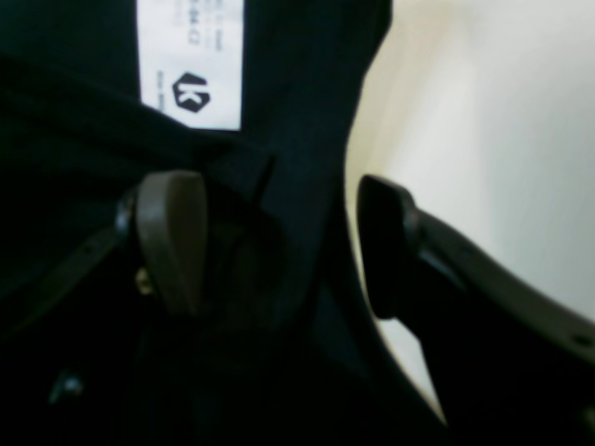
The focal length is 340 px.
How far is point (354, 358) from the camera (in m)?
0.110
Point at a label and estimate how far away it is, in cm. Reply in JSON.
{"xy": [190, 69], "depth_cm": 11.1}
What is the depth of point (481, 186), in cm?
13.0
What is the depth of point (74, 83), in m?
0.104
